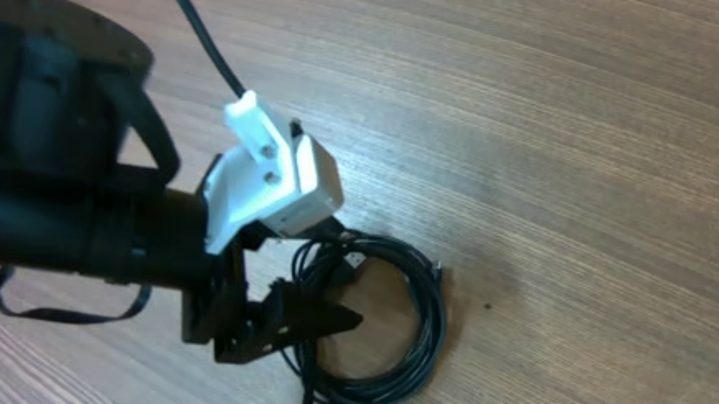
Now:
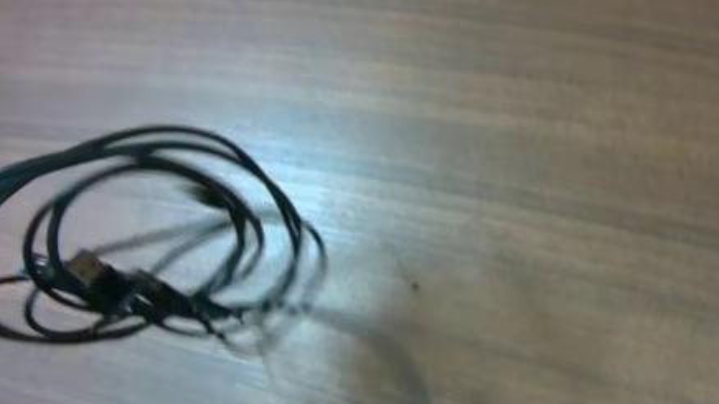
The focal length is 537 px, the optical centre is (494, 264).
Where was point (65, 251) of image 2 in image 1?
hidden
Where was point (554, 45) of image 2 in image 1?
[668, 104]
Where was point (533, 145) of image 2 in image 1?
[629, 196]
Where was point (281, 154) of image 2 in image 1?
[386, 154]
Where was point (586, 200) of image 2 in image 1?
[671, 259]
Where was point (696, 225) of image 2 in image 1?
out of view
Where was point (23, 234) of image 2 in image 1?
hidden
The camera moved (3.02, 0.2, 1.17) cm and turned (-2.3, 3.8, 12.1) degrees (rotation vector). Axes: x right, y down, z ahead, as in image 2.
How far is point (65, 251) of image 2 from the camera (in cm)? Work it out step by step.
Same point in image 1: hidden, so can't triangulate
Estimated depth ≈ 44.2 cm
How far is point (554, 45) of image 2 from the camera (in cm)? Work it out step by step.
Same point in image 1: (668, 104)
Lens distortion: small
With the camera's turn undone = (668, 104) rotated by (2.3, -3.8, -12.1) degrees = (593, 54)
Shift in x = 593 − 554 = 39 px
Pixels from centre = 593 − 494 = 99 px
Depth = (focal length × move right − pixels from centre × move ahead) / shift = (537 × 3.02 − 99 × 1.17) / 39 = (1621.74 − 115.83) / 39 = 1505.91 / 39 = 38.6 cm
